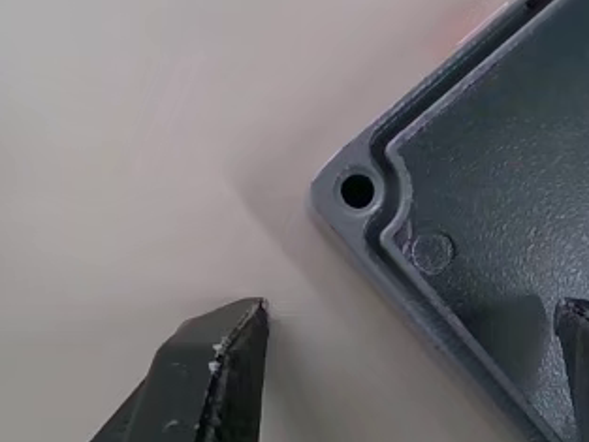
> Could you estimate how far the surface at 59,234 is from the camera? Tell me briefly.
Approximately 0.100 meters.
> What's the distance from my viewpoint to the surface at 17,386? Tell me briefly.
It's about 0.098 meters away.
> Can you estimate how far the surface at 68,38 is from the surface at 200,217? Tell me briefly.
Looks like 0.029 meters.
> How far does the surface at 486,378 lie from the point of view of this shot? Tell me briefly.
It's 0.094 meters away.
